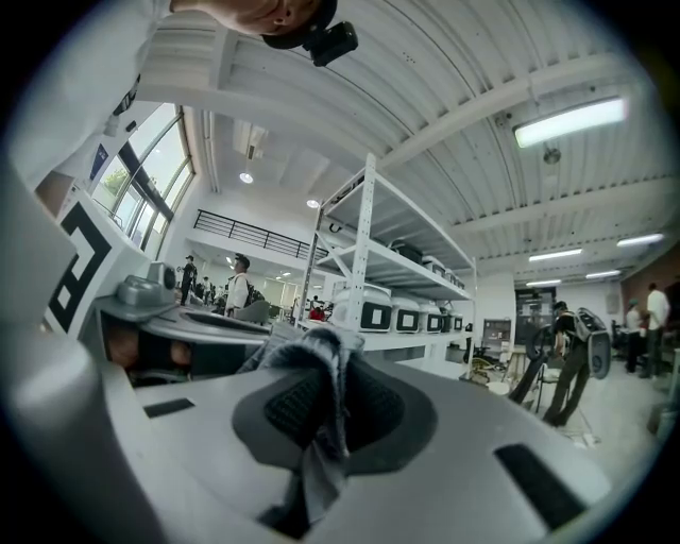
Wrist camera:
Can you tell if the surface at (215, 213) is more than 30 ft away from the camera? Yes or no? no
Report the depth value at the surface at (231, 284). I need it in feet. 5.6 ft
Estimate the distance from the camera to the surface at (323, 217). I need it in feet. 4.1 ft
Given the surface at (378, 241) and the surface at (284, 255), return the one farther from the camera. the surface at (284, 255)
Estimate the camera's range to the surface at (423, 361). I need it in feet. 5.6 ft
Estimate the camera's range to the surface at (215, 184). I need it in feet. 15.4 ft
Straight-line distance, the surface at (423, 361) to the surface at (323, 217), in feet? 6.6 ft
